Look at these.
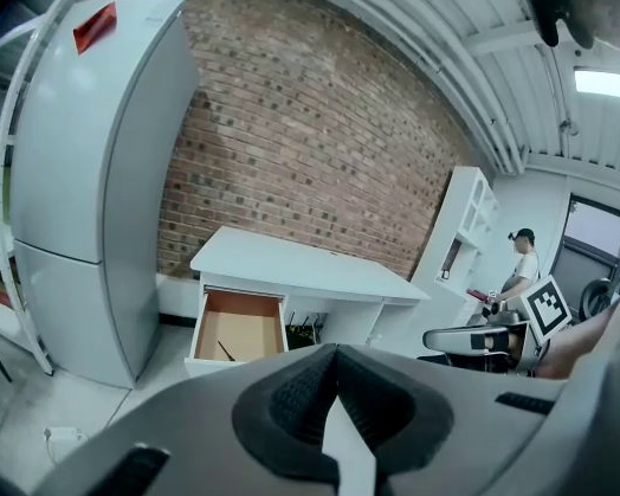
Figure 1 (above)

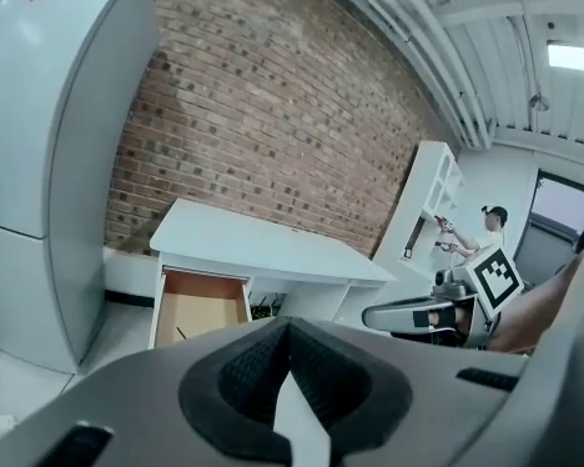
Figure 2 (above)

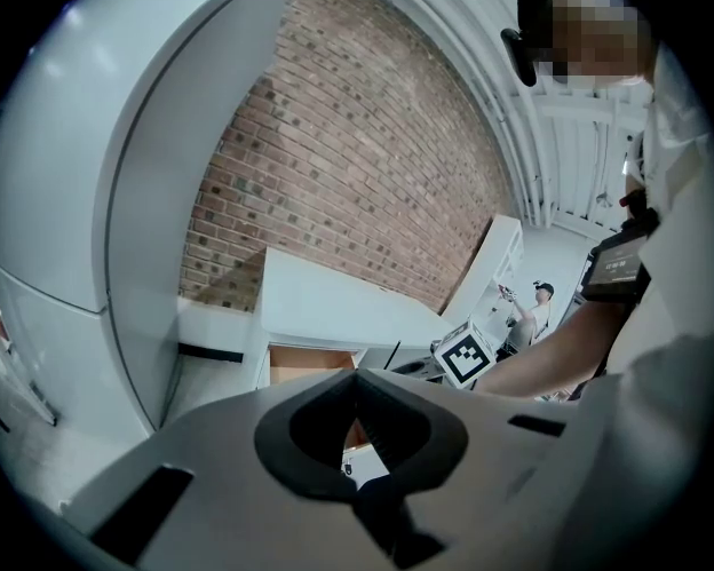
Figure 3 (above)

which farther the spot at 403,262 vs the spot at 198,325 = spot at 403,262
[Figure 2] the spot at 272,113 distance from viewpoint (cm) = 98
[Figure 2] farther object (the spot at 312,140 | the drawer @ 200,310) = spot at 312,140
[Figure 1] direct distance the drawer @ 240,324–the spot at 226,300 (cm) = 12
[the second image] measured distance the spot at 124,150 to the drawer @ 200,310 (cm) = 87
